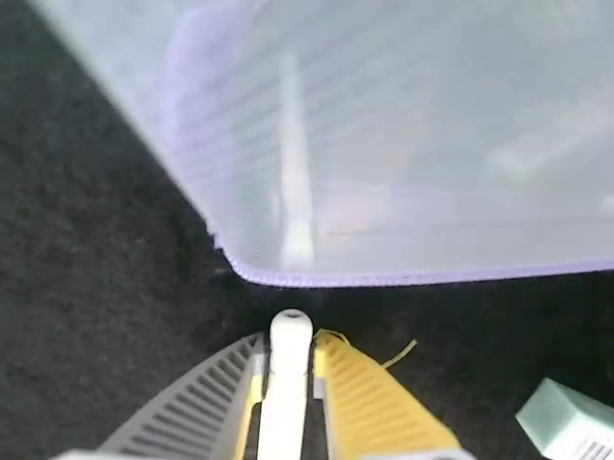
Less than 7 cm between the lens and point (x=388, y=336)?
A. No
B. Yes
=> A.
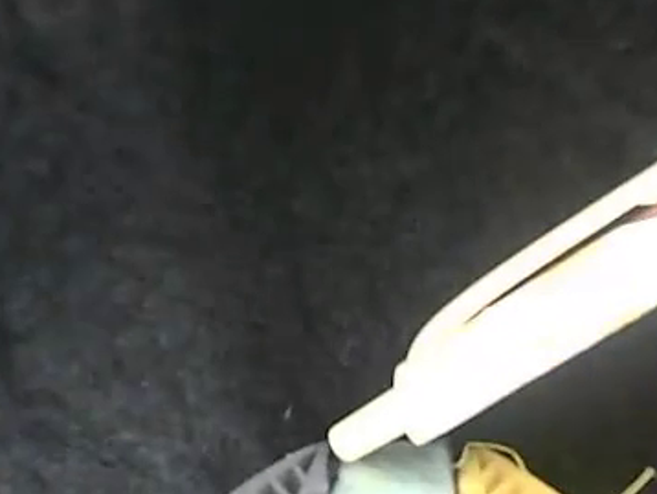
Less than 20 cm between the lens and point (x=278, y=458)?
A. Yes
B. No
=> A.
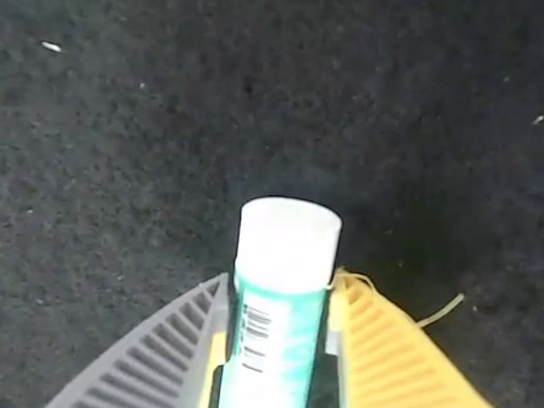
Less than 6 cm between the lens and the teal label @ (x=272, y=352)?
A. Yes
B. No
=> B.
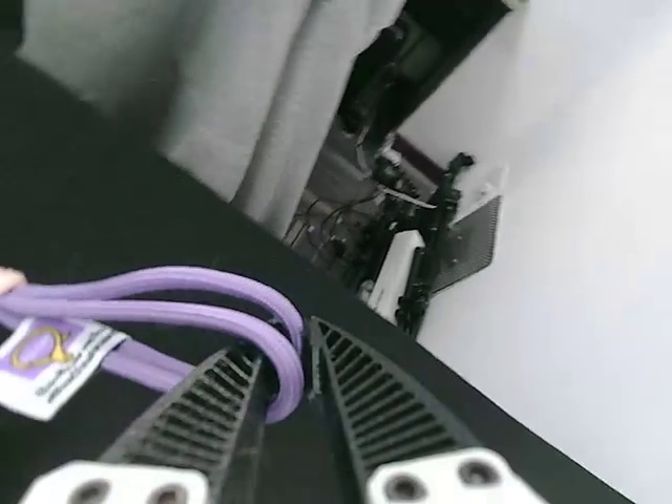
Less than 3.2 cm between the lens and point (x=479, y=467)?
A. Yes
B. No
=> B.
